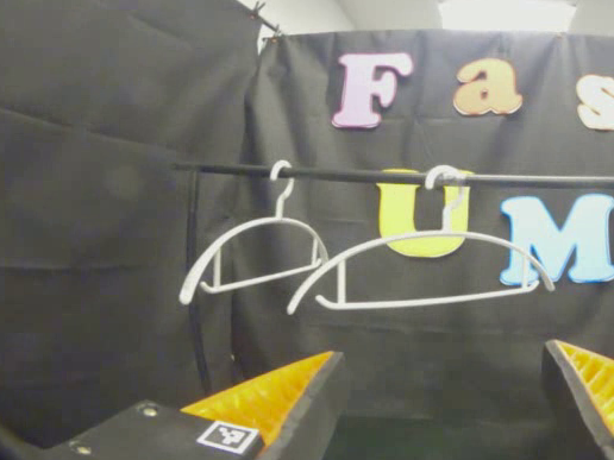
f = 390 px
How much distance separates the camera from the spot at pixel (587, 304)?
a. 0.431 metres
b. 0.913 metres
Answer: b
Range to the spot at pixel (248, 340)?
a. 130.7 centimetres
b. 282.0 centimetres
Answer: a
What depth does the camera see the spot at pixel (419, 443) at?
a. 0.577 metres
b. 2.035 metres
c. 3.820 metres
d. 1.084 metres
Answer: d
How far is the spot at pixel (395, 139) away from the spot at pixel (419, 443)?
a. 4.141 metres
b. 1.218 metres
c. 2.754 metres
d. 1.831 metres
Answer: b
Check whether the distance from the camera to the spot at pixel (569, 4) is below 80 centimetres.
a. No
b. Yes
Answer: a
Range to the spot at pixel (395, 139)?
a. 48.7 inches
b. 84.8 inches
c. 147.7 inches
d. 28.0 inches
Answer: a
